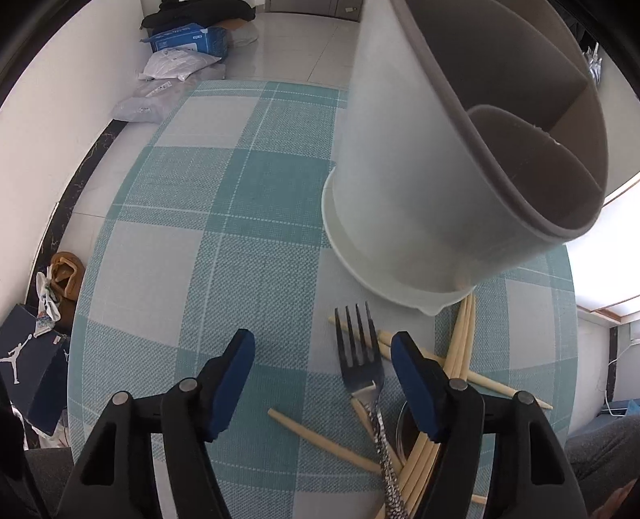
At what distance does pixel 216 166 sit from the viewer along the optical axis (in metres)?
0.158

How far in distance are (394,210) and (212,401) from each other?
0.085 metres

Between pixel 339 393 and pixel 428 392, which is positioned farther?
pixel 339 393

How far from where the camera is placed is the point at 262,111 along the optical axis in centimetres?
18.6

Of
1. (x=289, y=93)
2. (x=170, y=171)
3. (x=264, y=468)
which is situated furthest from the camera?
(x=289, y=93)

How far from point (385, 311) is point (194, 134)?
0.639ft

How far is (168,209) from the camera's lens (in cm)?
14.2

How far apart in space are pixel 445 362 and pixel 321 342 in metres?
0.076

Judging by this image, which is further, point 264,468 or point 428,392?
point 264,468

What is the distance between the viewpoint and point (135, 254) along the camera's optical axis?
0.419 feet

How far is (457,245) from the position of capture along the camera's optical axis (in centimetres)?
7.0

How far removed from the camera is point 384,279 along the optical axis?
12.0 cm

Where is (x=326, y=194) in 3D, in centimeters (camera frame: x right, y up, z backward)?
(0.4, 3.7, -13.9)

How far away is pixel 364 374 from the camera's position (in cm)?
12.2

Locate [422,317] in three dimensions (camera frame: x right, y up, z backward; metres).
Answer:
(0.061, -0.034, -0.139)

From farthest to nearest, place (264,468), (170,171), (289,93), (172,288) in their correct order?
(289,93) > (170,171) > (172,288) > (264,468)

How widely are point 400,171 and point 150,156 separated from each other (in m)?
0.191

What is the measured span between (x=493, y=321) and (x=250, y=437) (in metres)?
0.173

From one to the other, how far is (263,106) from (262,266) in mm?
149

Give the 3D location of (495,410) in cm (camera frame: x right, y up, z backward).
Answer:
(6.1, -5.1, -5.9)

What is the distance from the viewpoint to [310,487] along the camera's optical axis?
9.4 cm

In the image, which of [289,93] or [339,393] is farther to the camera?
[289,93]

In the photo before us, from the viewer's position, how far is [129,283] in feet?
0.396
